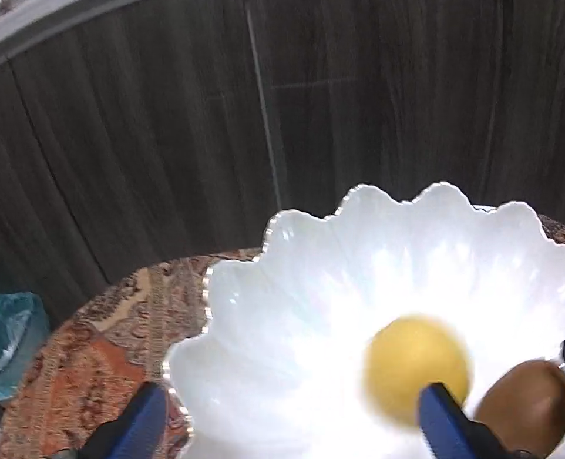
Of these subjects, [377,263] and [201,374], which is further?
[377,263]

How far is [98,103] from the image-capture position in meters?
0.514

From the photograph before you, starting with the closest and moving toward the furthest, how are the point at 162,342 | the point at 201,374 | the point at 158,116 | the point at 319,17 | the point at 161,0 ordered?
1. the point at 201,374
2. the point at 162,342
3. the point at 161,0
4. the point at 319,17
5. the point at 158,116

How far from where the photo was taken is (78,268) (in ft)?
2.269

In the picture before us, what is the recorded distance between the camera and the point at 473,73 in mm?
554

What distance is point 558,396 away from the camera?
0.093 m

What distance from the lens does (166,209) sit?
64.8 cm

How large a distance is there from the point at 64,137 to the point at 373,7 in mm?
545

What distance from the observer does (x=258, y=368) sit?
0.196 metres

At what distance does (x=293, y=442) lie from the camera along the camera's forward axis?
0.169 meters

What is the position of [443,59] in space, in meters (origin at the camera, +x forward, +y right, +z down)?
(0.538, 0.273, -0.308)

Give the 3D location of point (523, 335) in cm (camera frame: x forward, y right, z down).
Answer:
(20.0, 16.6, 6.7)

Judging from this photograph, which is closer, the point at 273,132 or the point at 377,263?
the point at 377,263

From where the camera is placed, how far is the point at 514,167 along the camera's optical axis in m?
0.572

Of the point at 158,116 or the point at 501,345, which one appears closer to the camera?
the point at 501,345

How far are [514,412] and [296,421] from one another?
12.0 centimetres

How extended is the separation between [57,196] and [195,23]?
0.396 metres

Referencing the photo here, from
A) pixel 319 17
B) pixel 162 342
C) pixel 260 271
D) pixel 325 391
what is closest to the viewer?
pixel 325 391

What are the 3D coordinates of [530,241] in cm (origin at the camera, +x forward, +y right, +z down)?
(21.5, 17.7, 0.1)

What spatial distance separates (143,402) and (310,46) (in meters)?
0.549

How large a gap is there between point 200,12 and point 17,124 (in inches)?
14.33

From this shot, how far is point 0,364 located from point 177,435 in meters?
0.685

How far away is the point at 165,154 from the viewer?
0.588 metres
